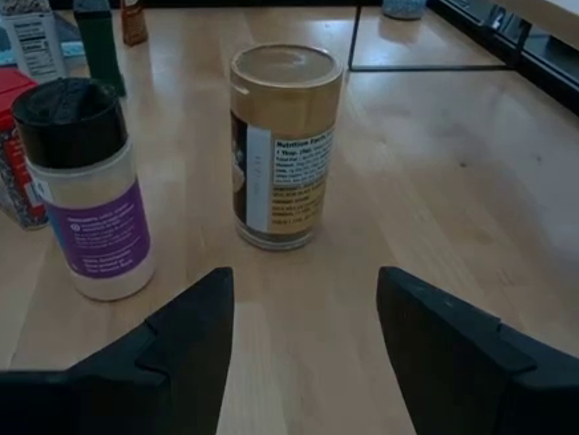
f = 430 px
sensor-to-garlic powder jar at pixel [85, 186] distance: 18.0 cm.
the tan-lidded jar at pixel [286, 145] camera distance: 22.4 cm.
deeper object, the point at [223, 278] vs the point at [226, 415]: The point at [226, 415].
distant one of the point at [298, 0], the point at [252, 248]: The point at [298, 0].
